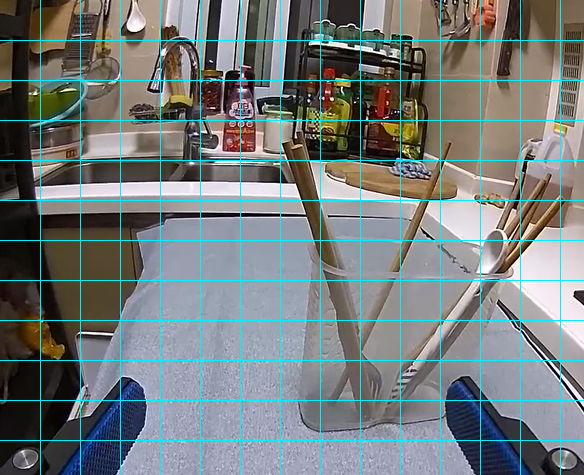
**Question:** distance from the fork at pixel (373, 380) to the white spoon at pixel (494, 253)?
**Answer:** 13.6cm

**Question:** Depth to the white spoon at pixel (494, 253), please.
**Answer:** 25.1cm

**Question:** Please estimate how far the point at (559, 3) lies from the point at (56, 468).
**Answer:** 126.0cm

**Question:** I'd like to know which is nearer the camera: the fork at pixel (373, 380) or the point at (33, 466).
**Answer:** The point at (33, 466)

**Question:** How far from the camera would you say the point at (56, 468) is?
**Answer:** 6.0cm

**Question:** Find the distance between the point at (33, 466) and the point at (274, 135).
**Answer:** 120.5cm

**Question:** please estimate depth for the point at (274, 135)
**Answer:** 119.9cm

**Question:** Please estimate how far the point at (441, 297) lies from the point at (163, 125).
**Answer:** 117.1cm

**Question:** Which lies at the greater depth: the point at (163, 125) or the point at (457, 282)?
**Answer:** The point at (163, 125)

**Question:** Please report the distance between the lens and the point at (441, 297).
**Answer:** 25.1cm

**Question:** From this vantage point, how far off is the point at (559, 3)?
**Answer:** 70.6cm

